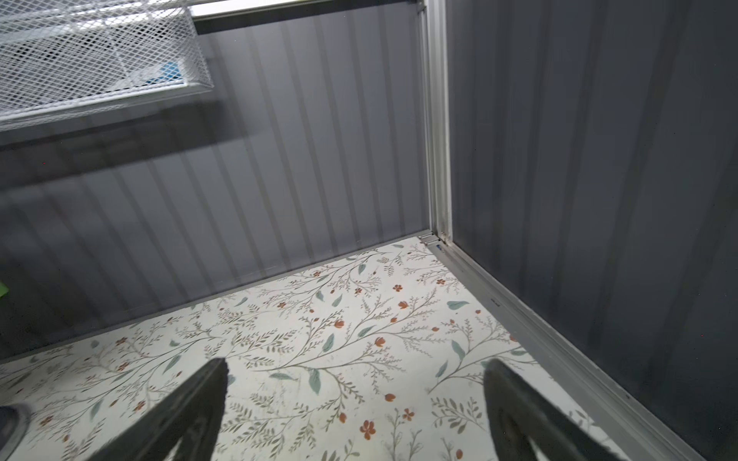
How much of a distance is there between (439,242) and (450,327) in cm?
24.4

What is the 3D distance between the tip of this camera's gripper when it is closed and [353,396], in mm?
257

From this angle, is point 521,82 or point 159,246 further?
point 159,246

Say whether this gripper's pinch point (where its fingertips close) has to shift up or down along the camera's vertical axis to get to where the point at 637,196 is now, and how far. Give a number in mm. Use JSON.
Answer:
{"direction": "up", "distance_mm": 75}

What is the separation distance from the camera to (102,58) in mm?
317

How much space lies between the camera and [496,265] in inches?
18.77

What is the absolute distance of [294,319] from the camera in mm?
438

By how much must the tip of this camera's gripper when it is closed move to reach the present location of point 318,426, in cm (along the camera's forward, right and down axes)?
(19.4, -4.0, 16.0)

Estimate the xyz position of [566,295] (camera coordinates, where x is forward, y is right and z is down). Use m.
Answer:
(0.342, 0.280, 0.088)

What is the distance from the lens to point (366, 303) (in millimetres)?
438

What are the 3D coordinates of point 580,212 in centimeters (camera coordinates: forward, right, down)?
(29.6, 25.8, -1.3)

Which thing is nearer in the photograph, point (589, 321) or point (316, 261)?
point (589, 321)

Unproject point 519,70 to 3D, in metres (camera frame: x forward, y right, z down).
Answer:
(0.325, 0.206, -0.182)

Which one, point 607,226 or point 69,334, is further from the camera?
point 69,334

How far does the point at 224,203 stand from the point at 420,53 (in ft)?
1.519

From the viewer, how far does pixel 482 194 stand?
1.521 ft

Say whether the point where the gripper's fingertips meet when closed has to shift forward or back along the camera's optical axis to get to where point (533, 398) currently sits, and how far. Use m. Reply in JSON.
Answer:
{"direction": "back", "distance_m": 0.024}

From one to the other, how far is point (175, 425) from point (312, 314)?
1.267ft

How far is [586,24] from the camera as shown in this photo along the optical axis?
0.243 m

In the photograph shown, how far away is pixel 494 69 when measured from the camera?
0.363 metres

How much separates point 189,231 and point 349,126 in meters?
0.374

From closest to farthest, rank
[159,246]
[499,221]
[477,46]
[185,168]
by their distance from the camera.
[477,46], [499,221], [185,168], [159,246]

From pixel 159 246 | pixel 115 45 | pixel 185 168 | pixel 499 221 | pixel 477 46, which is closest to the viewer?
pixel 115 45

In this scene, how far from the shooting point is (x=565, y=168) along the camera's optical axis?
299 mm

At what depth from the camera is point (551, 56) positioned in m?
0.282

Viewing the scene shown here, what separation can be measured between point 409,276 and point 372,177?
21.4 centimetres

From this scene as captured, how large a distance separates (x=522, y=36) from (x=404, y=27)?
229 mm
